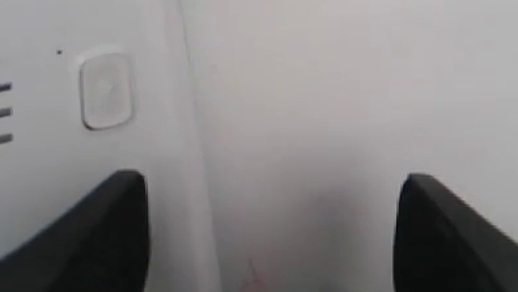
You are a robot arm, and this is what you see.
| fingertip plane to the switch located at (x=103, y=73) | 0.040 m |
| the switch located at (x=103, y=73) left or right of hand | left |
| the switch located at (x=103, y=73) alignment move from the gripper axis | left 0.038 m, up 0.020 m |
